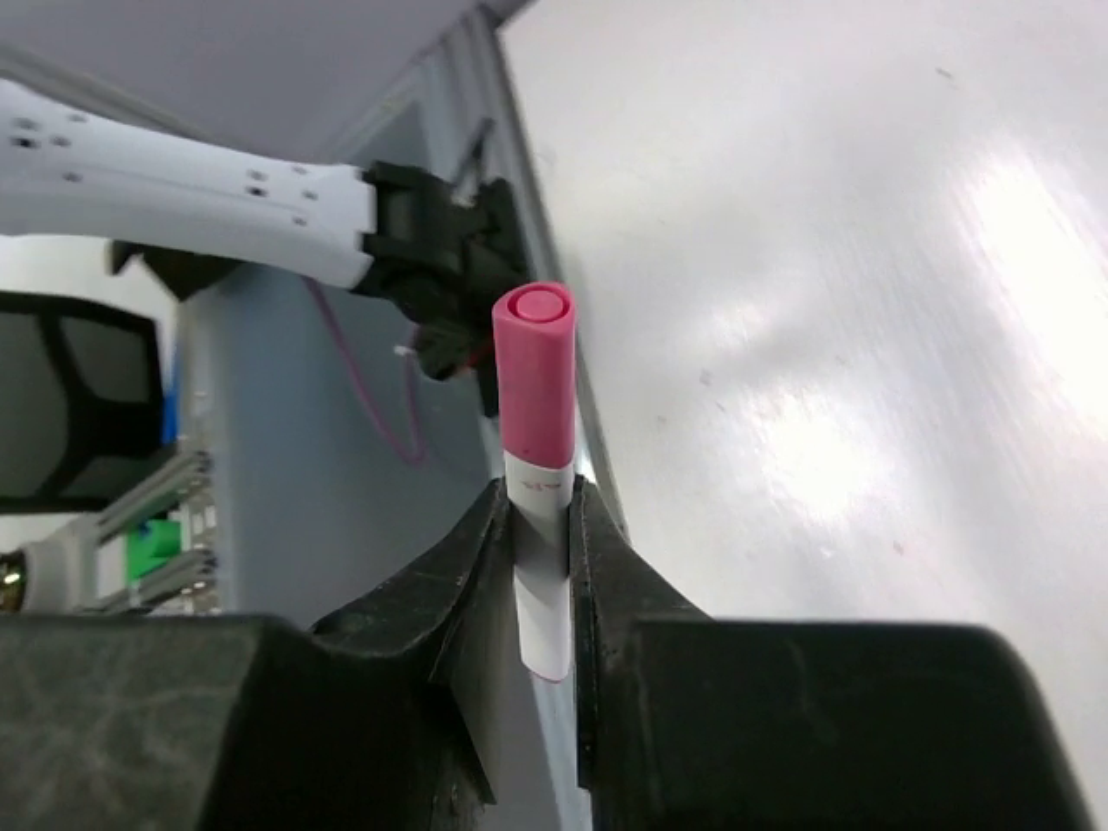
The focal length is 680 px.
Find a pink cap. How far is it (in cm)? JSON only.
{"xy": [532, 315], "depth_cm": 9.7}
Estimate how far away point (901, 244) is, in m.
0.383
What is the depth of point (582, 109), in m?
0.544
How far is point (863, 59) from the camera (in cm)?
41.2
